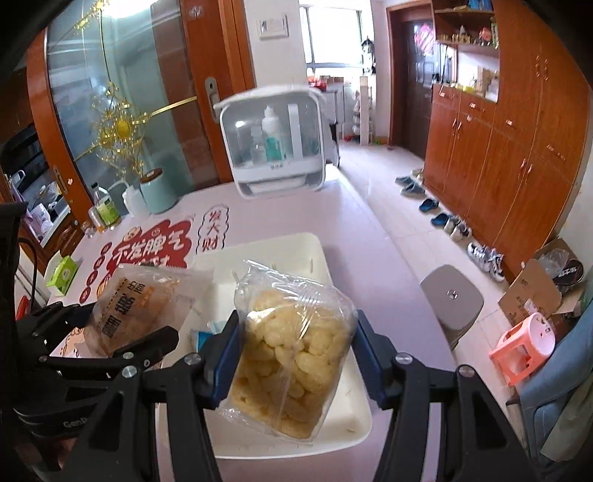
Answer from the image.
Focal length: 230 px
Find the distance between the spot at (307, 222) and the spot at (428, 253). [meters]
The distance is about 1.208 meters.
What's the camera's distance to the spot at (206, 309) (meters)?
Close to 0.386 meters.
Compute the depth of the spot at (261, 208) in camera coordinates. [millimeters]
The camera is 599 millimeters from the spot at (261, 208).
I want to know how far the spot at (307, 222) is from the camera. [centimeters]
Somewhere near 53.7 centimeters.
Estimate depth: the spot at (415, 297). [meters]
Somewhere near 0.362 meters.
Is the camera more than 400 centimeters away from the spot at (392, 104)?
No
